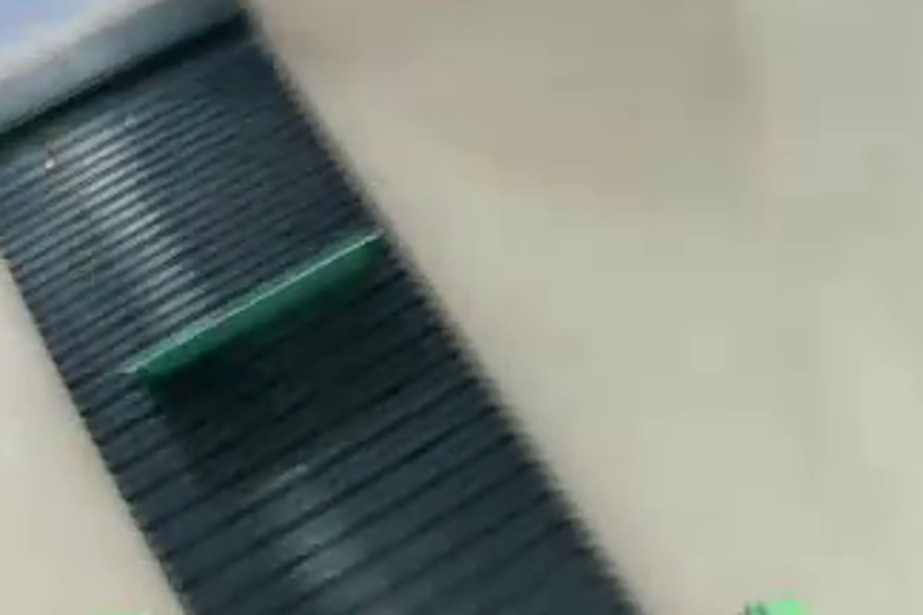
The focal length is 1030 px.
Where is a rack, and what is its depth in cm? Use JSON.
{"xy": [329, 496], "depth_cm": 46.2}
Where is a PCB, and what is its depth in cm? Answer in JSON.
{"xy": [257, 308], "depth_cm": 46.2}
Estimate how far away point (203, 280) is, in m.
0.49
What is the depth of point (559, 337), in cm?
51.7
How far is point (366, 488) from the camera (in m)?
0.47
